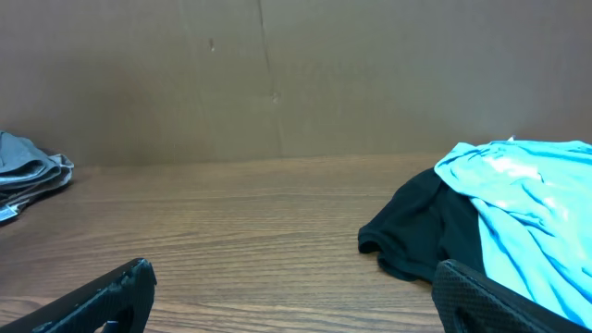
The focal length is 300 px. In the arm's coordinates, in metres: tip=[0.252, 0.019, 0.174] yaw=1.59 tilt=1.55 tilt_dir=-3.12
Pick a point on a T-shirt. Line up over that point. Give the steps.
T-shirt: pixel (527, 199)
Going straight down, the gripper lands: below the picture
Error right in the picture ≈ 0.280 m
Error up in the picture ≈ 0.250 m
Picture right, in the arm's axes = (cos(yaw), sin(yaw)) = (cos(1.59), sin(1.59)) = (-0.019, 1.000)
Picture up, in the arm's axes = (-sin(yaw), cos(yaw)) = (-1.000, -0.019)
Move = error right × picture right + error up × picture up = 0.280 × (-0.019, 1.000) + 0.250 × (-1.000, -0.019) = (-0.255, 0.275) m
New position = tip + move = (0.252, 0.019) + (-0.255, 0.275) = (-0.003, 0.294) m
Distance to move = √((-0.255)² + 0.275²) = 0.375 m
Already lined up (within 0.02 m)? 0.375 ≥ 0.02, so no
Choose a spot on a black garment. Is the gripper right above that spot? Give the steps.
Black garment: pixel (421, 227)
Going straight down, the gripper lands: below the picture
Error right in the picture ≈ 0.139 m
Error up in the picture ≈ 0.228 m
Picture right, in the arm's axes = (cos(yaw), sin(yaw)) = (cos(1.59), sin(1.59)) = (-0.019, 1.000)
Picture up, in the arm's axes = (-sin(yaw), cos(yaw)) = (-1.000, -0.019)
Move = error right × picture right + error up × picture up = 0.139 × (-0.019, 1.000) + 0.228 × (-1.000, -0.019) = (-0.231, 0.135) m
New position = tip + move = (0.252, 0.019) + (-0.231, 0.135) = (0.021, 0.154) m
Distance to move = √((-0.231)² + 0.135²) = 0.268 m
Lined up (within 0.02 m)? 0.268 ≥ 0.02, so no
